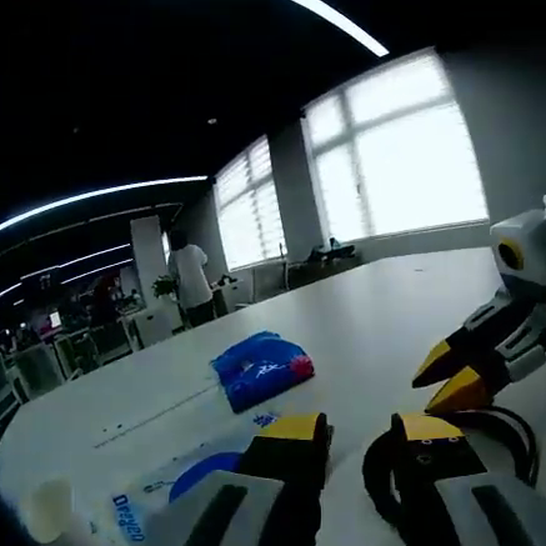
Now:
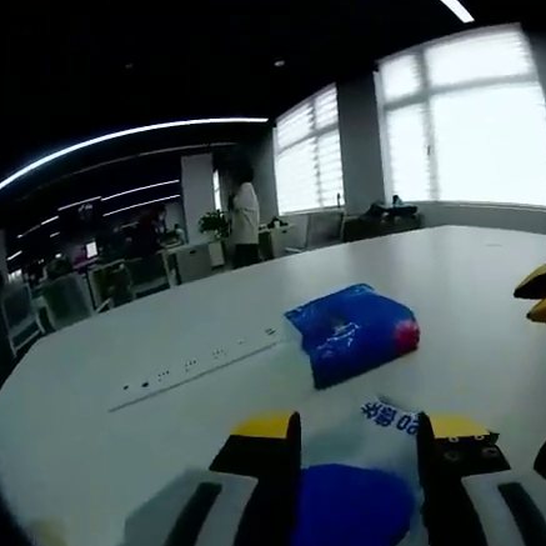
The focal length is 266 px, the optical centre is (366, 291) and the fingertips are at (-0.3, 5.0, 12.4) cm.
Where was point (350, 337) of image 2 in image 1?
[255, 373]
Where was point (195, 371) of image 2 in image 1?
[156, 411]
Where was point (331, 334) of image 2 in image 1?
[241, 372]
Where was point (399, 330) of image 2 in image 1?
[293, 363]
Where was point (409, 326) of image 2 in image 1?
[301, 359]
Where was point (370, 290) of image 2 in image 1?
[269, 335]
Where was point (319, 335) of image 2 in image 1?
[233, 374]
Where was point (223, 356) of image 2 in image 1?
[176, 398]
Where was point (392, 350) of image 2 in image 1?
[291, 379]
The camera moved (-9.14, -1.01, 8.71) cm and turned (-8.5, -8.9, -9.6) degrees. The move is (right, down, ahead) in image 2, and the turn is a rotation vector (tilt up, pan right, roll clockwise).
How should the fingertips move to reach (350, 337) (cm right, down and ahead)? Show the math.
Match in image 1: (255, 373)
Lens distortion: too large to triangulate
Estimated depth ≈ 26.4 cm
Right of the camera = (x − centre x) × depth ÷ focal length = (350 − 366) × 26.4 ÷ 266 = -1.6 cm
Down from the camera = (y − centre y) × depth ÷ focal length = (337 − 291) × 26.4 ÷ 266 = 4.6 cm
Offset = (right, down, depth) − fingertips = (-1.6, 4.6, 26.4) − (-0.3, 5.0, 12.4) = (-1.3, -0.4, 14.0) cm
Between the fingers? no
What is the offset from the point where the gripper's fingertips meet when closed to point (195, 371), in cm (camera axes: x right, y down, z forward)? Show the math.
Match in image 1: (156, 411)
Lens distortion: too large to triangulate
Estimated depth ≈ 26.6 cm
Right of the camera ≈ -21.0 cm
Down from the camera ≈ 9.9 cm
Offset = (right, down, depth) − fingertips = (-21.0, 9.9, 26.6) − (-0.3, 5.0, 12.4) = (-20.7, 4.9, 14.2) cm
Between the fingers? no
